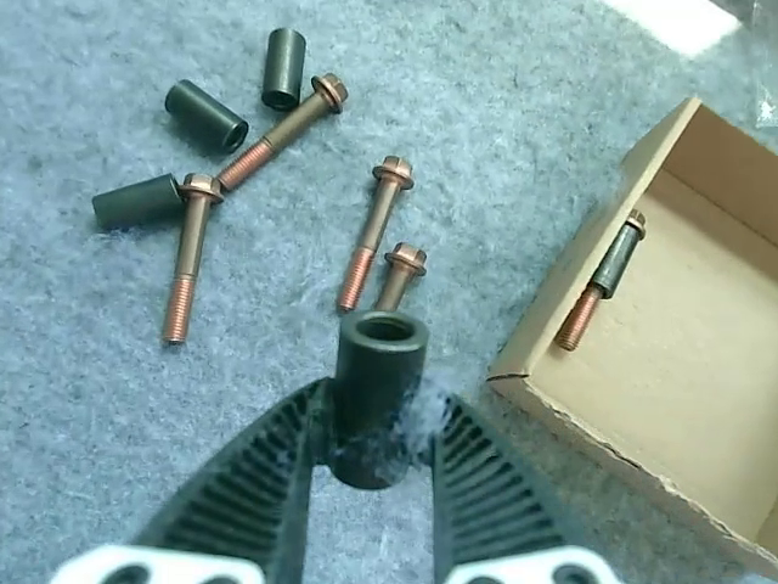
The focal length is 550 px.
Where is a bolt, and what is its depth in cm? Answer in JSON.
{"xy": [373, 232], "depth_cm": 25.1}
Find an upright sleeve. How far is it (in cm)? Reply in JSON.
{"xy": [379, 353], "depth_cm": 10.3}
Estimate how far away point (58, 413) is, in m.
0.225
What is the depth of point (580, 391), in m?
0.256
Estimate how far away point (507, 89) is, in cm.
28.8
